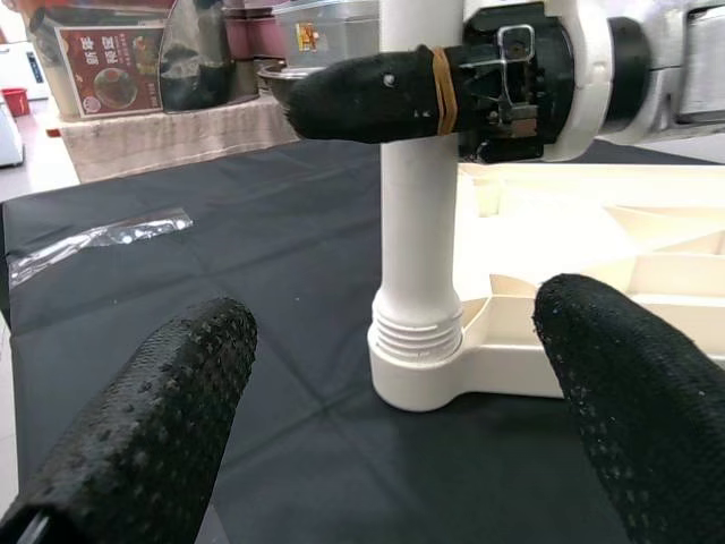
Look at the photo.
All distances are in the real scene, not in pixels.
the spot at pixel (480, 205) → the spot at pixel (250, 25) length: 990 millimetres.
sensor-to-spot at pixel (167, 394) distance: 64 millimetres.
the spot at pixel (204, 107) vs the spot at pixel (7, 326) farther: The spot at pixel (204, 107).
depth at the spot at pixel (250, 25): 1161 millimetres.
